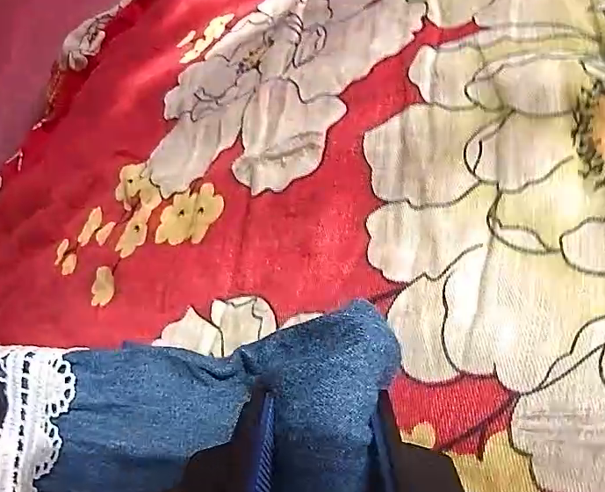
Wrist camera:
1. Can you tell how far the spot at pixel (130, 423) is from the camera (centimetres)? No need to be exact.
Approx. 13 centimetres.
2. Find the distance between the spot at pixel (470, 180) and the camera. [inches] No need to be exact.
Approx. 6 inches.
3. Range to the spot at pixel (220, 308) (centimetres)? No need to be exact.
Approx. 19 centimetres.
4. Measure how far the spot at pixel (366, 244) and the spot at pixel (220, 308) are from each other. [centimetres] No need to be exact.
Approx. 6 centimetres.
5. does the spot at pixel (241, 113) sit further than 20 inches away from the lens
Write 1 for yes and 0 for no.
0
